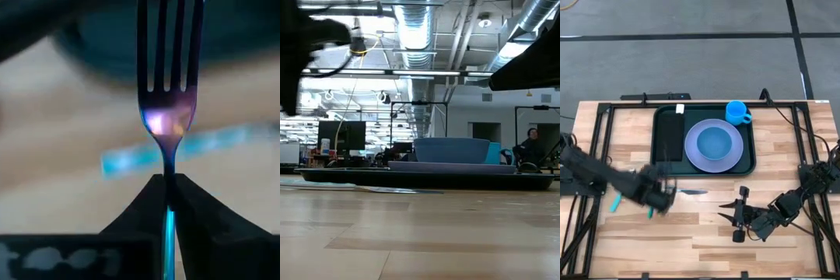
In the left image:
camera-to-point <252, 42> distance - 8 inches
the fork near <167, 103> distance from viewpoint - 4 inches
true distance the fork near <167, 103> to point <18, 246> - 3 inches
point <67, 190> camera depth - 8 inches
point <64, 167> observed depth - 8 inches
